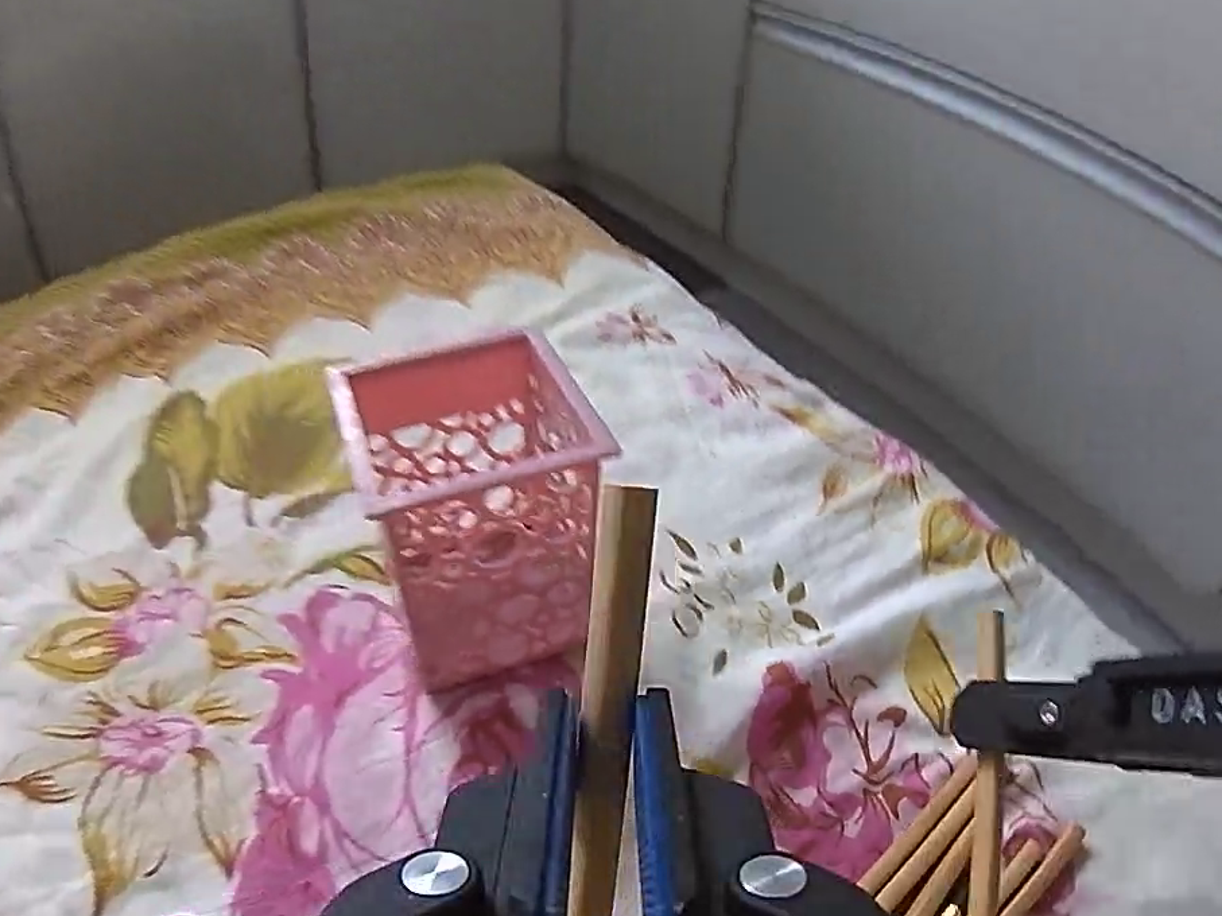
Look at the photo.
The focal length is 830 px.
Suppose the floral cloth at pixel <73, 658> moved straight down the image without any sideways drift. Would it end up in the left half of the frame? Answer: yes
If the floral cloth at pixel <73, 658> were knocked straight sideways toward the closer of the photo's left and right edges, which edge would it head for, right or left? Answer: left
